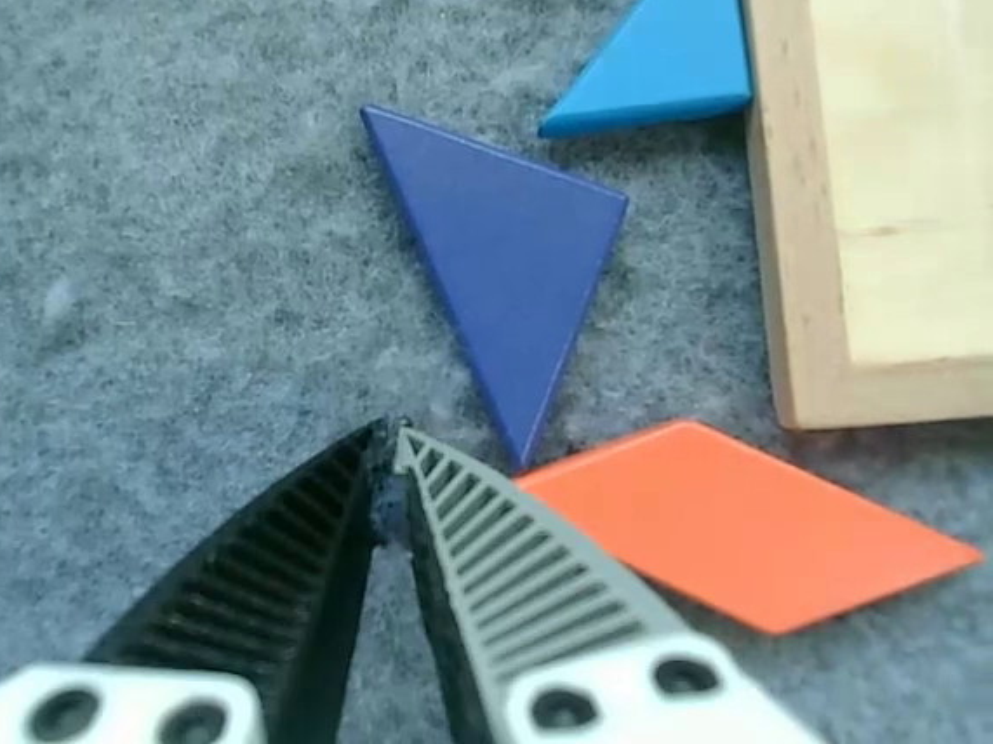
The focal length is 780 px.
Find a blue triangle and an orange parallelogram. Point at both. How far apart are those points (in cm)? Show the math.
Blue triangle: at (673, 65), depth ≈ 12.7 cm
Orange parallelogram: at (767, 543), depth ≈ 11.9 cm
Offset in the image plane ≈ 7.6 cm
Depth offset = 12.7 − 11.9 = 0.8 cm
Total distance = √(offset in the image plane² + depth offset²) = √(7.6² + 0.8²) = 7.6 cm
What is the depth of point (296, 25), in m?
0.142
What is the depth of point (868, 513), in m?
0.118
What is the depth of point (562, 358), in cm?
12.5
